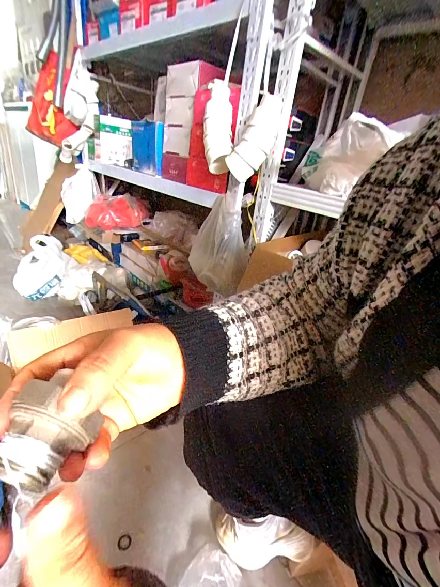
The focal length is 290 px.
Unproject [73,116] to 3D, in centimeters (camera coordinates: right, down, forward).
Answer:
(-67.5, -81.3, 132.4)

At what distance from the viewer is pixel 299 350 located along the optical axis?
30.4 centimetres

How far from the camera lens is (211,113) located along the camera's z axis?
79.5cm

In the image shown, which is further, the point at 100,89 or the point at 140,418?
the point at 100,89

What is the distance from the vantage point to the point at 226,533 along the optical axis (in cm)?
57.8

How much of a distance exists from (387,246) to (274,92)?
738mm

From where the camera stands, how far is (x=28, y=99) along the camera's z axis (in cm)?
185.9

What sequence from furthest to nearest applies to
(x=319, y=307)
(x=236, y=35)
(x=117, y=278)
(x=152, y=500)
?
(x=117, y=278)
(x=236, y=35)
(x=152, y=500)
(x=319, y=307)

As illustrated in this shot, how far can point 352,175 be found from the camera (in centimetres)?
65.2

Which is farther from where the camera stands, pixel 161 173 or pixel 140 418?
pixel 161 173

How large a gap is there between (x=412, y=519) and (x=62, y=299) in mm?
1354

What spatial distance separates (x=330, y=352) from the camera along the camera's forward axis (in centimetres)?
31.2

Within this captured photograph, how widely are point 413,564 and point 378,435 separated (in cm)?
6.6

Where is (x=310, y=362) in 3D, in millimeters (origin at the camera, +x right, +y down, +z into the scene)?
(95, 73, 304)

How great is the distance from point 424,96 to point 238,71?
2.029 feet

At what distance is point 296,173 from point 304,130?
0.502 feet

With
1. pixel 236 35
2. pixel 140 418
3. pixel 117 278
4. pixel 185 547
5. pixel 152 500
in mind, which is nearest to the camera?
pixel 140 418

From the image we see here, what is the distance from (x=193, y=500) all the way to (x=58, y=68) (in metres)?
1.623

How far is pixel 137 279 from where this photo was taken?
135.3cm

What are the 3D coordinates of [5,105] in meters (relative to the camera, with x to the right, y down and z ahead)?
(-1.534, -1.345, 2.064)

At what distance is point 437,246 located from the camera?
0.176 meters

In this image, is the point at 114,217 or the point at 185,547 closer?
the point at 185,547

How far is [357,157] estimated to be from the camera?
0.627 metres
